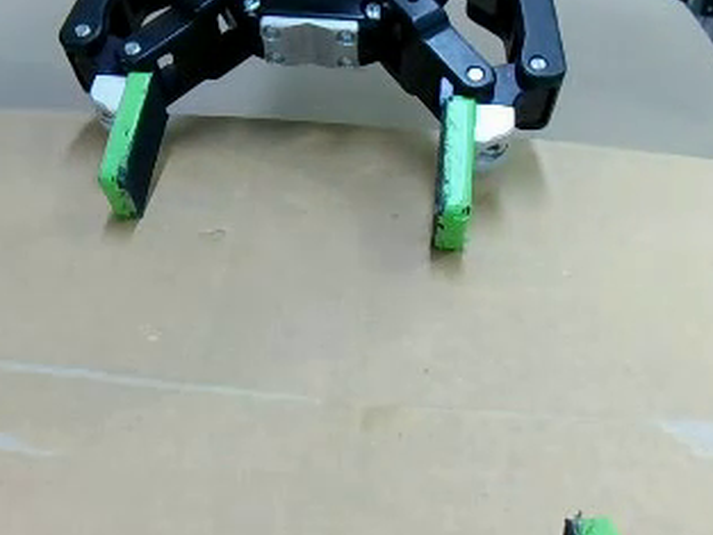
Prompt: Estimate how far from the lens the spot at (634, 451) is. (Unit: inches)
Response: Around 7.0 in.

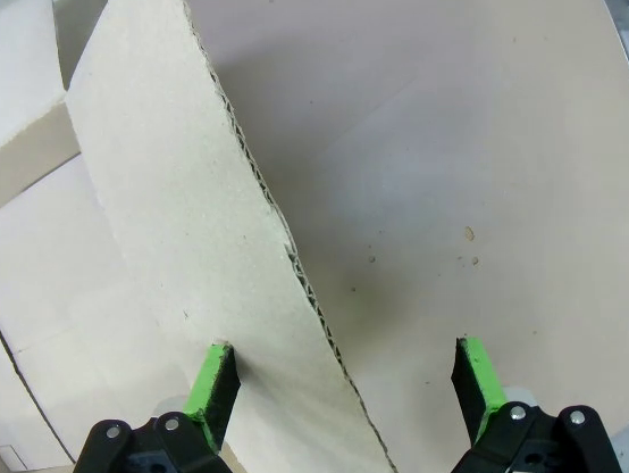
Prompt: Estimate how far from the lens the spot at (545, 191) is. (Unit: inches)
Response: Around 11.6 in.

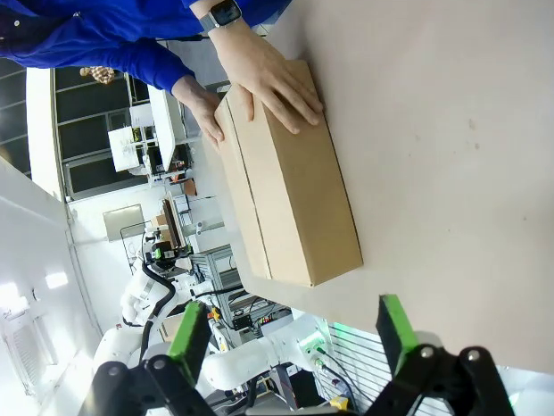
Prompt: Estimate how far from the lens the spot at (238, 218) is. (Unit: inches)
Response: Around 26.1 in.

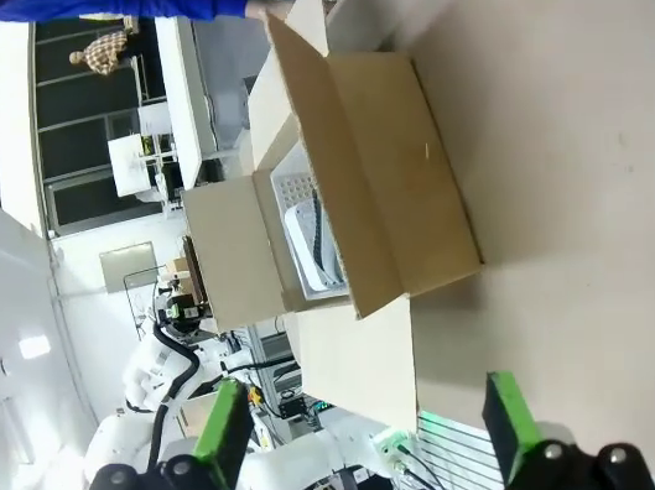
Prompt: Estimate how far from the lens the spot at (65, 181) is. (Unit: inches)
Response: Around 199.5 in.

